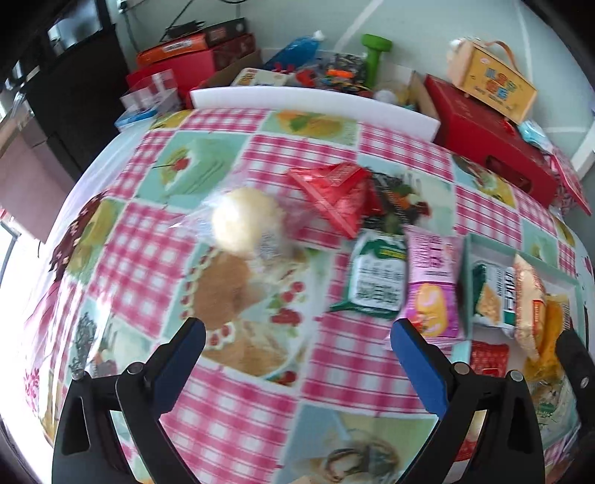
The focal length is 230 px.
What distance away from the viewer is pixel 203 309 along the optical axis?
0.559ft

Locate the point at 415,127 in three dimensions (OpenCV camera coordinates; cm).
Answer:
(17.1, -18.5, 25.8)

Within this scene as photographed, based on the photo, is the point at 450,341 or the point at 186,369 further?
the point at 450,341

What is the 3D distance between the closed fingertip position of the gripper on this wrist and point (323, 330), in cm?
4.5

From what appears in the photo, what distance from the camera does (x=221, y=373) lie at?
0.489 feet

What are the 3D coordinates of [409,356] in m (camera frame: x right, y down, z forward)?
(0.050, 0.044, 0.085)

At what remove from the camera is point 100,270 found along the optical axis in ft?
0.605

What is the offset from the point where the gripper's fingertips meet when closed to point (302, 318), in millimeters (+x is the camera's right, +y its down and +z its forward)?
(5, 12, 38)

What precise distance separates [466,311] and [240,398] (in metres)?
0.188

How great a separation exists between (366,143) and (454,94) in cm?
33.0

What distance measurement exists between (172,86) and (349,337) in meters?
0.611

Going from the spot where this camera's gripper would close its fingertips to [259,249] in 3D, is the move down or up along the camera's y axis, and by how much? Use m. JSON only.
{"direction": "up", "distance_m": 0.039}

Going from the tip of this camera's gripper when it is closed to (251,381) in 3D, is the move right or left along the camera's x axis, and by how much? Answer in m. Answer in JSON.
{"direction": "left", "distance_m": 0.033}

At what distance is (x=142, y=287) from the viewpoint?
177 mm

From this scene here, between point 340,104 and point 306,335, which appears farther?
point 340,104

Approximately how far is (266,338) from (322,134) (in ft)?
0.747

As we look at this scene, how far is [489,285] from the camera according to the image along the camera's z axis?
0.147m

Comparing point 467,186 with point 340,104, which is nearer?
point 467,186

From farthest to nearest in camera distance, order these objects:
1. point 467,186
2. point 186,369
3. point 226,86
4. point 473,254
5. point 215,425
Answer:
point 226,86 → point 467,186 → point 473,254 → point 215,425 → point 186,369

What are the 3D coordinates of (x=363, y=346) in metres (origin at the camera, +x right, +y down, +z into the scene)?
(0.051, 0.068, 0.159)

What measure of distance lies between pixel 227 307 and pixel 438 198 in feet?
0.786

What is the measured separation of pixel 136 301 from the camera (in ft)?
0.563

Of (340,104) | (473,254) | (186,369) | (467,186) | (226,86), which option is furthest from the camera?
(226,86)

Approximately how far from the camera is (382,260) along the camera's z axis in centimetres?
16.2

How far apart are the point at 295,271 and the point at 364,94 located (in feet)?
1.297

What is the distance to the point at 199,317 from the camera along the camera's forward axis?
16.7 cm

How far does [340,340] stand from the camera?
0.529 feet
